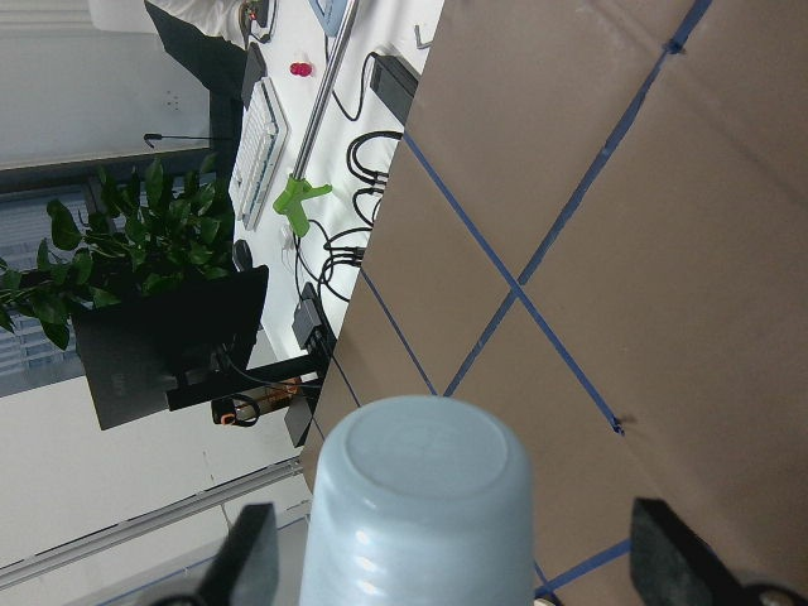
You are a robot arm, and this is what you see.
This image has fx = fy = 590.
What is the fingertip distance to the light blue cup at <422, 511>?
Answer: 24 mm.
